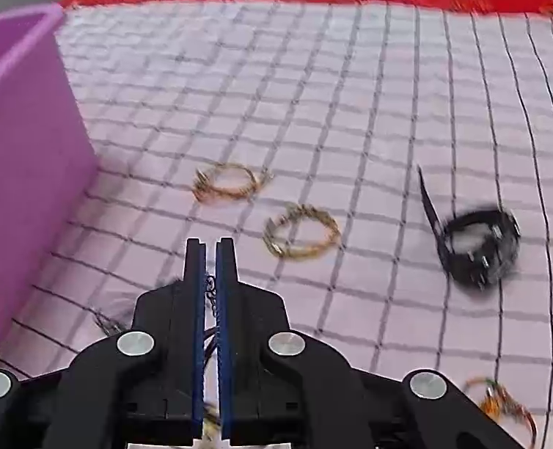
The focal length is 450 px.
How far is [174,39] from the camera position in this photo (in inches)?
25.46

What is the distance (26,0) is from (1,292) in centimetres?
200.8

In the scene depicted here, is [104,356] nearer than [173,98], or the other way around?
[104,356]

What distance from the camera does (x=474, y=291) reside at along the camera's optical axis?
34.2cm

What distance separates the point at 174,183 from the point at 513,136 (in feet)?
1.220

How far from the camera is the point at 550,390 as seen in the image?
276mm

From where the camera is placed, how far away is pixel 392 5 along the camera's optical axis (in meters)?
0.650

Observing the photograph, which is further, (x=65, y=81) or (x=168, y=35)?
(x=168, y=35)

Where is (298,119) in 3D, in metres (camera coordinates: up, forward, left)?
(0.116, 0.496, -0.026)

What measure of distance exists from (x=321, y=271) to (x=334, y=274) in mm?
12

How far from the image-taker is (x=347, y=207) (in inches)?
16.02

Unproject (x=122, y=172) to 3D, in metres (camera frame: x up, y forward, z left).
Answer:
(0.054, 0.463, 0.164)

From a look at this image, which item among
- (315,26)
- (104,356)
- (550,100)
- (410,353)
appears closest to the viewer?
(104,356)

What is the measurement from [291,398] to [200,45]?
0.633m

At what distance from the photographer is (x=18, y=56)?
0.285 metres

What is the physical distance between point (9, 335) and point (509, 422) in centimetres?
40.4

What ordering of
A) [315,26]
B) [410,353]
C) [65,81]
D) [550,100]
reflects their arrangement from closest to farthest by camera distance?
1. [410,353]
2. [65,81]
3. [550,100]
4. [315,26]

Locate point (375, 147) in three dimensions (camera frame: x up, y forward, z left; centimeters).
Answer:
(7.7, 45.7, -10.4)

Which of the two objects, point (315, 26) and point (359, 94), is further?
point (315, 26)

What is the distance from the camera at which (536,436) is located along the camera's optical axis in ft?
0.846

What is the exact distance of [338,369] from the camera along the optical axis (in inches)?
3.09

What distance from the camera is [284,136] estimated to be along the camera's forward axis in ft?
1.570

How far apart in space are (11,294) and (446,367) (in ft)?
1.172
